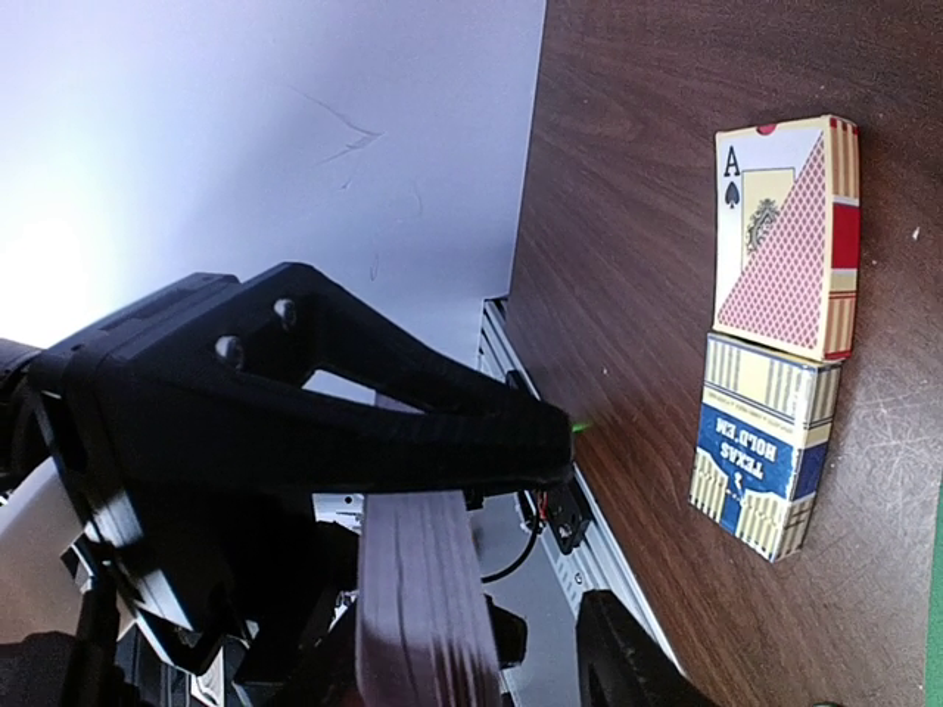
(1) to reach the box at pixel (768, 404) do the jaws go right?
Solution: yep
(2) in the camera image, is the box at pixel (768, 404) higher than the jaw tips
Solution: yep
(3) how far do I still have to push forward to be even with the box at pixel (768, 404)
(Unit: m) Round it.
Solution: 0.10
